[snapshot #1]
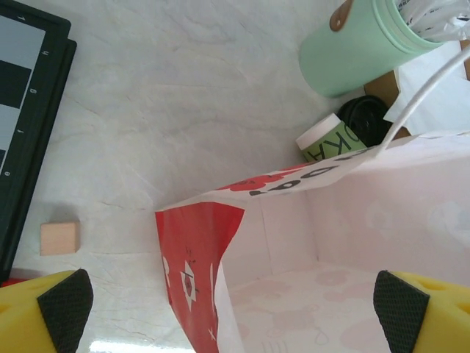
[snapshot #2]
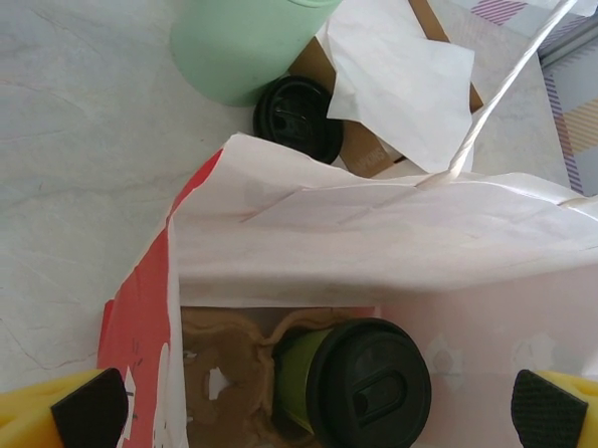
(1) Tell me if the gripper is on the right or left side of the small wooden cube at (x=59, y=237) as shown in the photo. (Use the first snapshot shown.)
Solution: right
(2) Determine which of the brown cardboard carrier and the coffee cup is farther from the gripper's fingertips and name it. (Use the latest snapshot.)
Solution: brown cardboard carrier
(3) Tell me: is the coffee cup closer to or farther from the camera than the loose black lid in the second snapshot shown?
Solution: closer
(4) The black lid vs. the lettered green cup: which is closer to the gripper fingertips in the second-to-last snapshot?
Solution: lettered green cup
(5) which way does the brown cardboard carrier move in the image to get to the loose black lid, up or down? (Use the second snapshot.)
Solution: up
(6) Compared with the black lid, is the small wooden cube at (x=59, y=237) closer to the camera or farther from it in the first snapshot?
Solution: closer
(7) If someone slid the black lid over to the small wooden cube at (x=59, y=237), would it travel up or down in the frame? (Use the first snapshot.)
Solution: down
